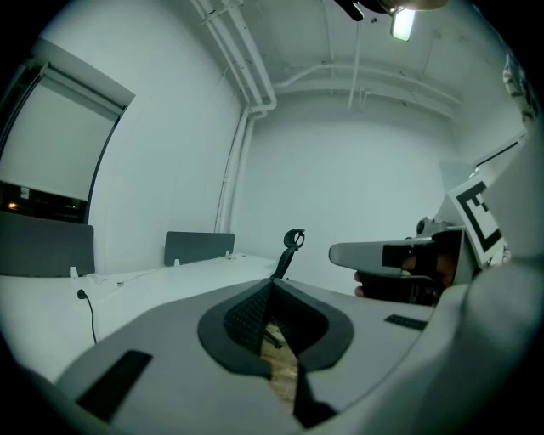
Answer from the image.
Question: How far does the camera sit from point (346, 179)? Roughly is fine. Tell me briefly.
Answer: In this image, the depth of point (346, 179) is roughly 142cm.

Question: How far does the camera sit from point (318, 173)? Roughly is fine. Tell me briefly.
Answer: In this image, the depth of point (318, 173) is roughly 150cm.

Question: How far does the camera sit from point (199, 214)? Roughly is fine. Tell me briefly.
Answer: In this image, the depth of point (199, 214) is roughly 109cm.

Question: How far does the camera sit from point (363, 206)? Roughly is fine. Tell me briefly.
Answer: In this image, the depth of point (363, 206) is roughly 135cm.

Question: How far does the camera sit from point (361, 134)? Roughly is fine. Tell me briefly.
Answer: In this image, the depth of point (361, 134) is roughly 142cm.

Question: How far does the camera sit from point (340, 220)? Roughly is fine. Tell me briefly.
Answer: In this image, the depth of point (340, 220) is roughly 140cm.

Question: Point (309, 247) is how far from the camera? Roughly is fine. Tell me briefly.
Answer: Along the camera's viewing axis, point (309, 247) is 144cm out.

